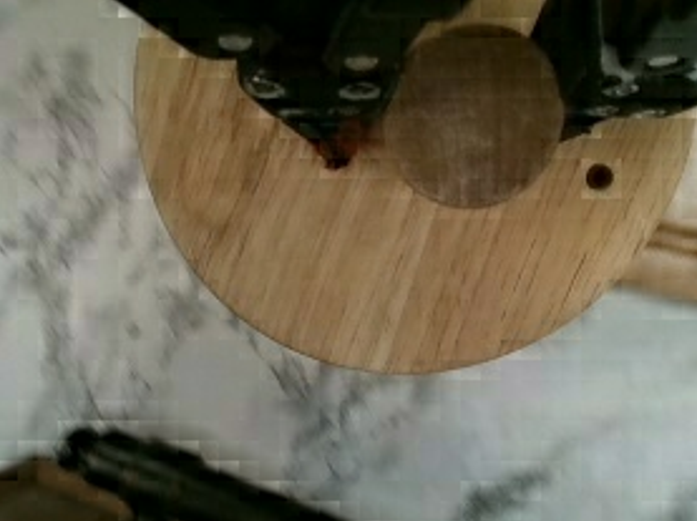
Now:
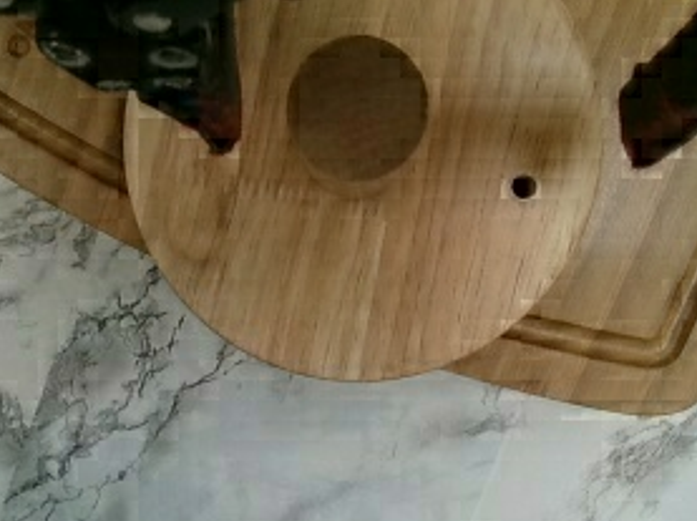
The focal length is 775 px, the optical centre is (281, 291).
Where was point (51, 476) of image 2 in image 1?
[331, 423]
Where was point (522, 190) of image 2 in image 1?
moved
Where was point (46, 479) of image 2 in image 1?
[327, 425]
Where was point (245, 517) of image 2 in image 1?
[511, 455]
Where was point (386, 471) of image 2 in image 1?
[648, 408]
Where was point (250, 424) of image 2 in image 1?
[511, 369]
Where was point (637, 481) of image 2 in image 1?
out of view
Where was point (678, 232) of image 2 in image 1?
out of view
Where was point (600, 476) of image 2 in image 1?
out of view
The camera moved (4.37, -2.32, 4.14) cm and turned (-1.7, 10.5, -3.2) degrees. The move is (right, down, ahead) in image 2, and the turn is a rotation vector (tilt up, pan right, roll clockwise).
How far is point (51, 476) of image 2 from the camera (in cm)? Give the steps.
Same point in image 1: (331, 423)
Lens distortion: small
With the camera's turn undone = (331, 423) rotated by (1.7, -10.5, 3.2) degrees = (182, 399)
Parallax in x = 182 - 51 = 131 px
Pixels from centre = 182 - 281 = -99 px
Depth = (focal length * move right - pixels from centre * move ahead) / parallax = (775 * 4.37 - (-99) * 4.14) / 131 = (3386.75 - (-409.86)) / 131 = 3796.61 / 131 = 29.0 cm
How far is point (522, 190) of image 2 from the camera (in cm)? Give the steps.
Same point in image 1: it moved, so can't triangulate
Depth: about 22.6 cm
